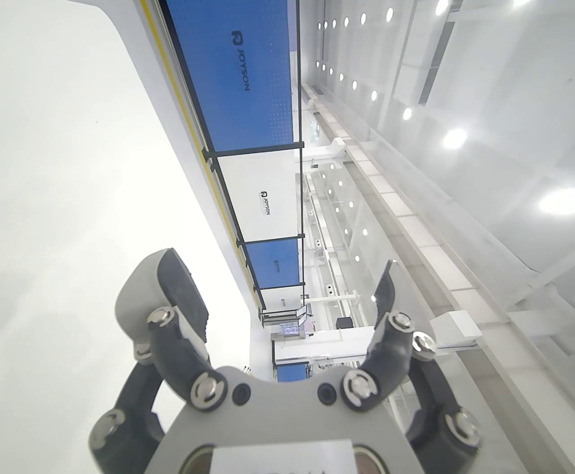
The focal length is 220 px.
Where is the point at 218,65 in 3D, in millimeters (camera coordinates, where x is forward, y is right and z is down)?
(1719, -576, -1603)

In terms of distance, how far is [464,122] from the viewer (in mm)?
3450

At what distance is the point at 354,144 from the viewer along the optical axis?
6.640 m

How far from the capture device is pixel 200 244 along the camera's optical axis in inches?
19.98

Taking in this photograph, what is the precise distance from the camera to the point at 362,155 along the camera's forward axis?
6.192 meters

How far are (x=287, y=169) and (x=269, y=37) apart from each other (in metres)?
1.075

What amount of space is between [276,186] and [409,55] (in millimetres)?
4936

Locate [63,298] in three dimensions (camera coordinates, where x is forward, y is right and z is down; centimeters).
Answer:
(18.6, -20.8, 4.4)

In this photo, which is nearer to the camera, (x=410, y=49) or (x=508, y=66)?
(x=508, y=66)

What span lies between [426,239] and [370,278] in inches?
79.59

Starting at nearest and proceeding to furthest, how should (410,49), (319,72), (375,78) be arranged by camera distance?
1. (410,49)
2. (375,78)
3. (319,72)

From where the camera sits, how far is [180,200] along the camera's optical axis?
428mm

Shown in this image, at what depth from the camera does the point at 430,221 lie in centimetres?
442.7

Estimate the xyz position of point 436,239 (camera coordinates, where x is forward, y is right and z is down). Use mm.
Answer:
(4269, 3234, -263)

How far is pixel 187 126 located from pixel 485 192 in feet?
14.620

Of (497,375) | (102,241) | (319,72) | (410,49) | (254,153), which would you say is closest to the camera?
(102,241)

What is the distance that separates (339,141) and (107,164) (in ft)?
25.229

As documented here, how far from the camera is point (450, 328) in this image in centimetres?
329.9

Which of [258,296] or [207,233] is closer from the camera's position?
[207,233]

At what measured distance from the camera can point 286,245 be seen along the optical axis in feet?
10.234

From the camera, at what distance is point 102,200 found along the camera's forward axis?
240mm

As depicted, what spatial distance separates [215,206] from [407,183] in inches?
186.99

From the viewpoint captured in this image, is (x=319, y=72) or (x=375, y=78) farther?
(x=319, y=72)
